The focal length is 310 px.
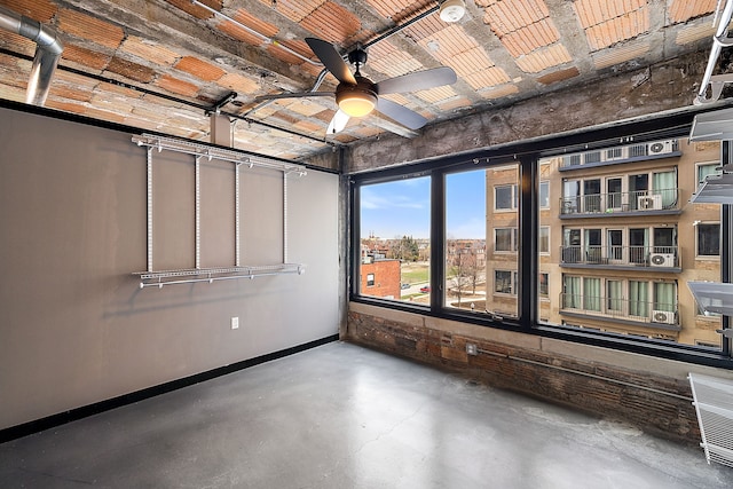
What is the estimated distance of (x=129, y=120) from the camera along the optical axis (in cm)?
408

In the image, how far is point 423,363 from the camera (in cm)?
408

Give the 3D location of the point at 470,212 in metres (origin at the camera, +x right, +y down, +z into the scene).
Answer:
(1.39, -0.43, 4.15)

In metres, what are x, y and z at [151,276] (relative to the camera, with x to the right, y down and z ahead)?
(-2.05, 0.31, 2.96)

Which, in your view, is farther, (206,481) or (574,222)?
(574,222)

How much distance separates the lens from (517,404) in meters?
3.02

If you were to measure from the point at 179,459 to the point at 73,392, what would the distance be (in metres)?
1.31

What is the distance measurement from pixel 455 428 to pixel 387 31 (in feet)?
10.4

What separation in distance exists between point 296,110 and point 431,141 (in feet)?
5.69

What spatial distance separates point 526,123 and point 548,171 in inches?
27.6

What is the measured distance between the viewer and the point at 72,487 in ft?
6.42

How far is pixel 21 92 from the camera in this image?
337 cm

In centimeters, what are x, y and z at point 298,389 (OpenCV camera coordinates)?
(-73, 156, 332)

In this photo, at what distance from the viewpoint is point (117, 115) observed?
3.92m

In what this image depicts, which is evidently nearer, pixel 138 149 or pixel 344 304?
pixel 138 149

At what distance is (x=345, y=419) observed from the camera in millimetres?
2754

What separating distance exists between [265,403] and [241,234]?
6.43ft

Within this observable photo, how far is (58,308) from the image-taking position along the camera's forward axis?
103 inches

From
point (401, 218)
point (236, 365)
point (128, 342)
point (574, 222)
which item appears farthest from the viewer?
point (574, 222)

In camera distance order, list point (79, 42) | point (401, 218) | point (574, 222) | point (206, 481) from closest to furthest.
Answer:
point (206, 481) < point (79, 42) < point (401, 218) < point (574, 222)

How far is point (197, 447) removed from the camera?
2.37m

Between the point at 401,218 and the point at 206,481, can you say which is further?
the point at 401,218

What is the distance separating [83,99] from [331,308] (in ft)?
13.1
